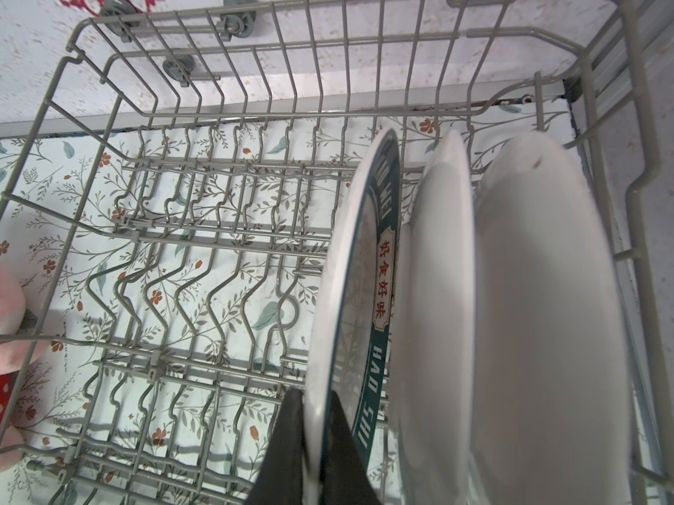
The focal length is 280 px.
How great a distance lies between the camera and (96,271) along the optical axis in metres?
0.276

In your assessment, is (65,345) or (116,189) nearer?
(65,345)

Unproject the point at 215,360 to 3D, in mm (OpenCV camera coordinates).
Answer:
(-108, 89, 243)

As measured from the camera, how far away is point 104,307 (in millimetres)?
245

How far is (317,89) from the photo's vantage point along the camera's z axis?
29.8cm

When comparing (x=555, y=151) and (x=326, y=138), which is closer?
(x=555, y=151)

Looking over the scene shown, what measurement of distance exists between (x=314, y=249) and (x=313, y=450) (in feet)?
0.647

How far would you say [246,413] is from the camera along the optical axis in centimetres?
23.2

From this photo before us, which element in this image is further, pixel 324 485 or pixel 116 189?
pixel 116 189

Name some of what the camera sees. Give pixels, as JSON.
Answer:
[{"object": "teal-rimmed plate", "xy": [366, 305]}]

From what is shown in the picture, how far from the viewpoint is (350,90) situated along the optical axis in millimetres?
290

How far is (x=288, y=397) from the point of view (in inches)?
3.48

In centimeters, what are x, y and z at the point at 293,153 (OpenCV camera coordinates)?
(-4.6, -9.6, 28.7)

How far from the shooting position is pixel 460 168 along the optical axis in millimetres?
92

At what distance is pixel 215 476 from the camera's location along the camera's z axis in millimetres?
221

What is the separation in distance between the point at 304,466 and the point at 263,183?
0.821ft

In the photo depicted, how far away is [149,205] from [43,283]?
5.45 inches

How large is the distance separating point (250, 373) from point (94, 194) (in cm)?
26.5
